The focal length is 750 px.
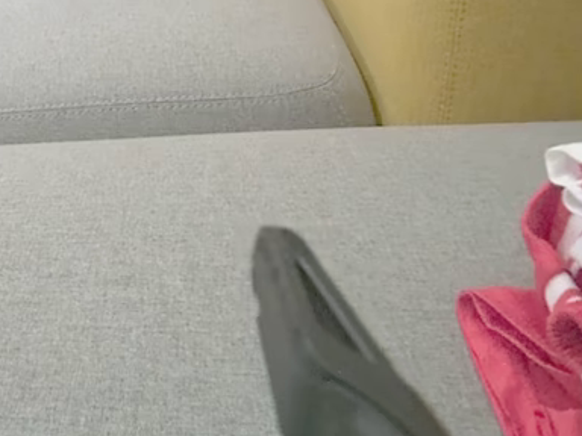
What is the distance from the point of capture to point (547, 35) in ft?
1.92

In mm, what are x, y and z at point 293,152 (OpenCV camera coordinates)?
(0, -39, 461)

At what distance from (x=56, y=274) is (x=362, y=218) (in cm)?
15.2

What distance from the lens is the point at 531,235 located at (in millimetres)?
303

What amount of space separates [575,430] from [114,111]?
0.47m

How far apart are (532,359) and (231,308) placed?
0.11 meters

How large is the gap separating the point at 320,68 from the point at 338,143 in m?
0.23

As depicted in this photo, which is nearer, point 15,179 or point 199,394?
point 199,394

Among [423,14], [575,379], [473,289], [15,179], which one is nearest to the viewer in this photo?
[575,379]

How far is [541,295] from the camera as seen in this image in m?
0.30

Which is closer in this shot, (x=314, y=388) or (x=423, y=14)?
(x=314, y=388)

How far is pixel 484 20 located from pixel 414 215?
0.26 m

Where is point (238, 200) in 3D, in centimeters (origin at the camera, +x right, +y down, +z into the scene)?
(-2.8, -0.9, 39.9)

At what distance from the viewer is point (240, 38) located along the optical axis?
710mm

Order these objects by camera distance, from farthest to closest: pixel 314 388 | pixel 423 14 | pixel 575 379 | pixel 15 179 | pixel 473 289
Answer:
pixel 423 14
pixel 15 179
pixel 473 289
pixel 575 379
pixel 314 388

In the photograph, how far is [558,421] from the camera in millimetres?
266

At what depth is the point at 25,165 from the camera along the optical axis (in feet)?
1.47

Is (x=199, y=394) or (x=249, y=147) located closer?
(x=199, y=394)

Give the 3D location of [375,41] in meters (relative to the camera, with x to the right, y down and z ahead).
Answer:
(0.073, -0.160, 0.716)

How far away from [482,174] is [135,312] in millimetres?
212

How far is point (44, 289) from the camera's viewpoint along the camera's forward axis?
1.066 ft

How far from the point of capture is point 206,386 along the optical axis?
0.930ft

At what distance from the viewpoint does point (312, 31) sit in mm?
755
